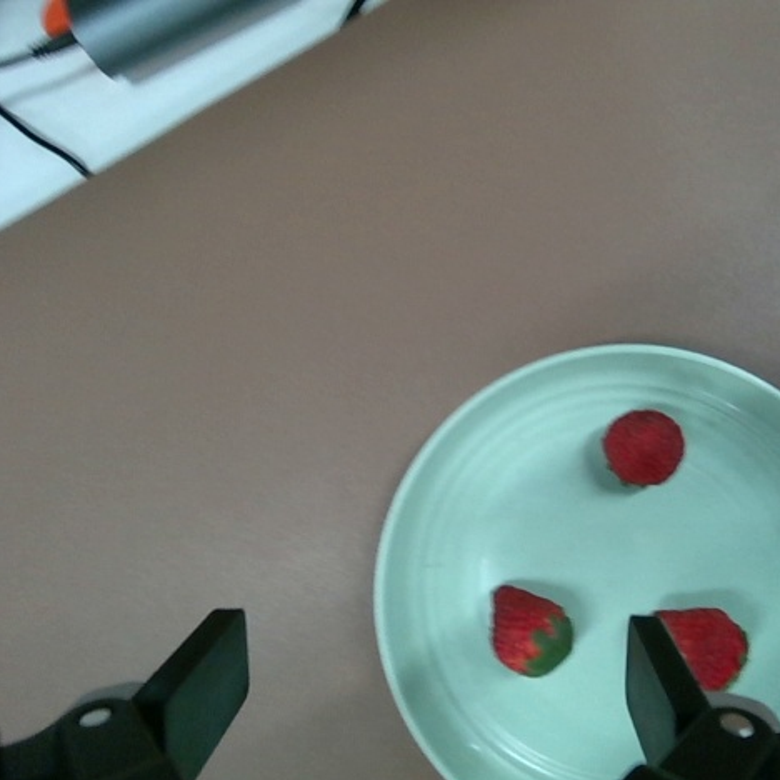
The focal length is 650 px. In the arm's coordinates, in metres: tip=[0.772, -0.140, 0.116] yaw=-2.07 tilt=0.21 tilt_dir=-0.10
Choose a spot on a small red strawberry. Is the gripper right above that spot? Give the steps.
Small red strawberry: pixel (712, 642)
Spot straight below the gripper: (477, 581)
Offset right in the picture ≈ 0.091 m
Offset up in the picture ≈ -0.019 m
Picture right, in the arm's axes = (cos(yaw), sin(yaw)) = (cos(-2.07), sin(-2.07)) = (-0.479, -0.878)
Picture up, in the arm's axes = (-sin(yaw), cos(yaw)) = (0.878, -0.479)
Move = offset right · picture right + offset up · picture up = 0.091 · (-0.479, -0.878) + (-0.019) · (0.878, -0.479) = (-0.060, -0.071) m
Goal = tip + move = (0.772, -0.140) + (-0.060, -0.071) = (0.712, -0.211) m
Length of the move = √((-0.060)² + (-0.071)²) = 0.093 m
Lined up (within 0.02 m)? 0.093 ≥ 0.02, so no
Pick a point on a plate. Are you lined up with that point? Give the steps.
Plate: pixel (764, 532)
Spot straight below the gripper: (477, 581)
Offset right in the picture ≈ 0.119 m
Offset up in the picture ≈ 0.020 m
Picture right, in the arm's axes = (cos(yaw), sin(yaw)) = (cos(-2.07), sin(-2.07)) = (-0.479, -0.878)
Picture up, in the arm's axes = (-sin(yaw), cos(yaw)) = (0.878, -0.479)
Move = offset right · picture right + offset up · picture up = 0.119 · (-0.479, -0.878) + 0.020 · (0.878, -0.479) = (-0.039, -0.114) m
Goal = tip + move = (0.772, -0.140) + (-0.039, -0.114) = (0.733, -0.254) m
Length of the move = √((-0.039)² + (-0.114)²) = 0.120 m
Lined up (within 0.02 m)? 0.120 ≥ 0.02, so no
